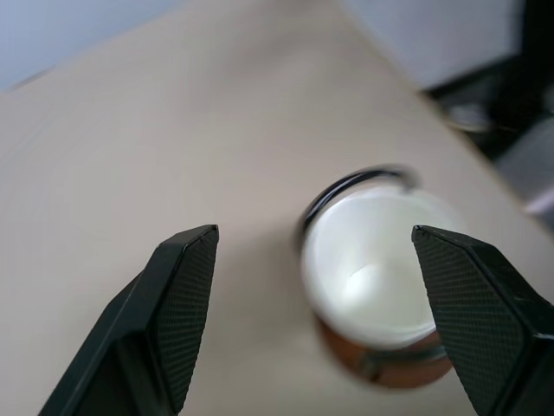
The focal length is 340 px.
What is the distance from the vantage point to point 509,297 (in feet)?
0.21

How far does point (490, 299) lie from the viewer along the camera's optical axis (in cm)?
6.8

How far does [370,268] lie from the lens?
0.683 feet

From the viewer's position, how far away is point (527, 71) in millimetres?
880

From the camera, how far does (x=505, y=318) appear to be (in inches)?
2.50

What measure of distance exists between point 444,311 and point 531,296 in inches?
0.97

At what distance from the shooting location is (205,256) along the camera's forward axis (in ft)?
0.29

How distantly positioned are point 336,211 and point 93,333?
14.1 centimetres

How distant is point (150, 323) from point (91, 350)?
0.01 metres

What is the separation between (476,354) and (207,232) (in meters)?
0.07

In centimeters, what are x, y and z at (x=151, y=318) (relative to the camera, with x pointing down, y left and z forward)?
(1.9, 2.2, 6.0)

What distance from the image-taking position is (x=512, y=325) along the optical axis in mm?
62

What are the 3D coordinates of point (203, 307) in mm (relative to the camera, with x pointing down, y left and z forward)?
(25, 19, 87)

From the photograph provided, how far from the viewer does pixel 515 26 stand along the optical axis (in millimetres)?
854

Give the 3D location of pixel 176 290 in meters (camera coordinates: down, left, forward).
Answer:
(0.016, 0.020, 0.068)

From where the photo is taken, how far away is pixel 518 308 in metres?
0.06
